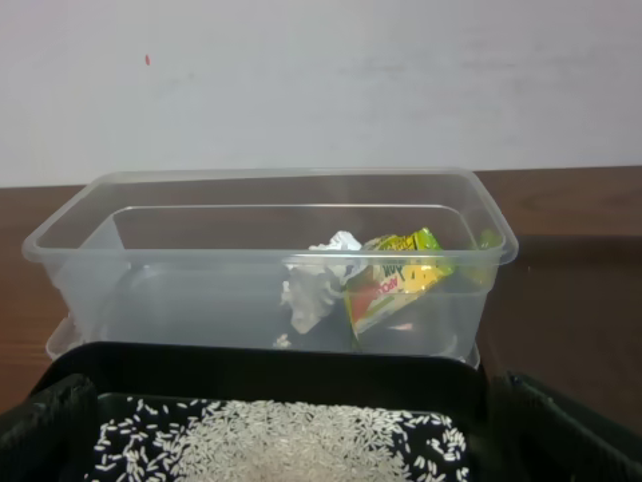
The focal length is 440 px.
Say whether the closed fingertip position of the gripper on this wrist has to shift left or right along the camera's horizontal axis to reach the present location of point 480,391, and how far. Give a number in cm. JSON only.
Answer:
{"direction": "right", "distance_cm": 10.1}

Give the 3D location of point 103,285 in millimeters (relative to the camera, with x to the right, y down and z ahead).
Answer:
(-148, 30, 285)

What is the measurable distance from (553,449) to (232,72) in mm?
545

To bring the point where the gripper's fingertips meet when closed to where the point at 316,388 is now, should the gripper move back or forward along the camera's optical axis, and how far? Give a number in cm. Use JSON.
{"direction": "forward", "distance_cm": 18.6}

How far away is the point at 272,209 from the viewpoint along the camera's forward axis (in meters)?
0.385

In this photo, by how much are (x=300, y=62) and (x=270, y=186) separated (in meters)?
0.236

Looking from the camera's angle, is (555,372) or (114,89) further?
(114,89)

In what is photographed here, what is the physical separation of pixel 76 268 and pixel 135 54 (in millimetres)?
358

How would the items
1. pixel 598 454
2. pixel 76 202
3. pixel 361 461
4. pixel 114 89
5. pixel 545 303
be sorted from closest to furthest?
1. pixel 598 454
2. pixel 361 461
3. pixel 76 202
4. pixel 545 303
5. pixel 114 89

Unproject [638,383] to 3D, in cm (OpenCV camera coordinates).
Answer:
(21.1, 9.5, 30.1)

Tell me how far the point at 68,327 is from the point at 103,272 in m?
0.107

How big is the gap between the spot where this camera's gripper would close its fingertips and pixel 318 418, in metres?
0.199

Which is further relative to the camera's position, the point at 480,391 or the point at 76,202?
the point at 76,202

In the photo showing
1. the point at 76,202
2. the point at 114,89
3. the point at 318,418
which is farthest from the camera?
the point at 114,89

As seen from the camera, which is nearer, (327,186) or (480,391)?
(480,391)

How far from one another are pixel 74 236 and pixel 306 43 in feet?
1.167

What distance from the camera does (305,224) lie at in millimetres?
390

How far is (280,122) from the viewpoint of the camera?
0.572 m

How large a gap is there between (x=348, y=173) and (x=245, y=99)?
0.256 m

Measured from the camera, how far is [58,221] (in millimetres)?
303

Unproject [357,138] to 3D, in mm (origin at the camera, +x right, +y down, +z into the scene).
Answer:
(48, -137, 587)

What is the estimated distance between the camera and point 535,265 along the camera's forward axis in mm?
419

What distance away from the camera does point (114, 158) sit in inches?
23.24

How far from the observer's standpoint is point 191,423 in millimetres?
272

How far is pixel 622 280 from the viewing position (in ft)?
1.307

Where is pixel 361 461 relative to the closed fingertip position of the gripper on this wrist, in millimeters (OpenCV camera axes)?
(31, 94, 158)

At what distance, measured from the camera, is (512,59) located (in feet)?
1.785
